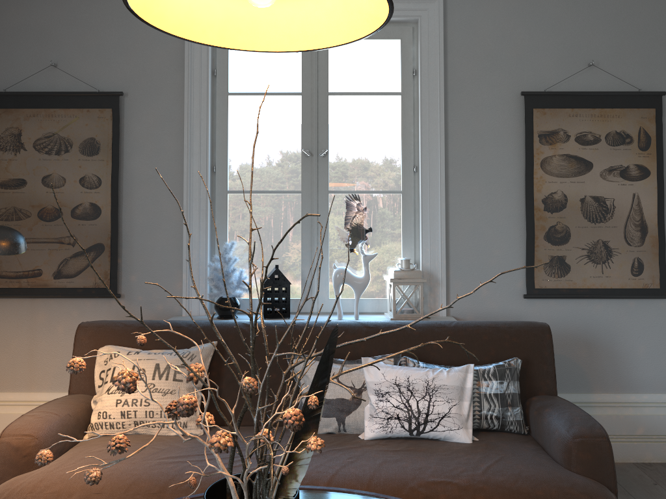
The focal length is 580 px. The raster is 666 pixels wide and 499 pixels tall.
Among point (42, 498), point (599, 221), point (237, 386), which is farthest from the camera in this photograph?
point (599, 221)

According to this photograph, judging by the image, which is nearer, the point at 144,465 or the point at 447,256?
the point at 144,465

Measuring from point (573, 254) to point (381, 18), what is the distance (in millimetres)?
2377

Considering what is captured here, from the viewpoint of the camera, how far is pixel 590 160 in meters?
3.10

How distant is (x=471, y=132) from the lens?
10.3ft

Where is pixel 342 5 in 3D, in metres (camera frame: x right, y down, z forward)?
(0.02, -0.51, 1.21)

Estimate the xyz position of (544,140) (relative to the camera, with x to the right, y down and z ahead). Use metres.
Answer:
(1.13, -0.57, 3.10)

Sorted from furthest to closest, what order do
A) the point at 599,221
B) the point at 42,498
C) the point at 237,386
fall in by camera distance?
the point at 599,221 > the point at 237,386 > the point at 42,498

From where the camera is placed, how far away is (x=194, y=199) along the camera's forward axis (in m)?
3.18

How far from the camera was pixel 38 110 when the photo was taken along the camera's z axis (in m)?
3.16

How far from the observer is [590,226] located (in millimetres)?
3107

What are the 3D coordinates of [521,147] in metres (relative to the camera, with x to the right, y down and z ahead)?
(1.03, -0.54, 3.15)

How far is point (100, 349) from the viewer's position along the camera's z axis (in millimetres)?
2532

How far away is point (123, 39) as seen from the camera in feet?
10.5

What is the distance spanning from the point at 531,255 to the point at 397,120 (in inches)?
41.1

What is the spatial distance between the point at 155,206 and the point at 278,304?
0.89 m

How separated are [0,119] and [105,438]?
1932 mm

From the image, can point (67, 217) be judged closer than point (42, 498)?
No

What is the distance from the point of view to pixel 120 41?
319cm

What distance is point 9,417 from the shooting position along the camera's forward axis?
319 centimetres

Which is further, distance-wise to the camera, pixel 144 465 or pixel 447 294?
pixel 447 294

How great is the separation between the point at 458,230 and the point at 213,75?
1.62 meters

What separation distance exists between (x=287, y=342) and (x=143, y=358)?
62 cm
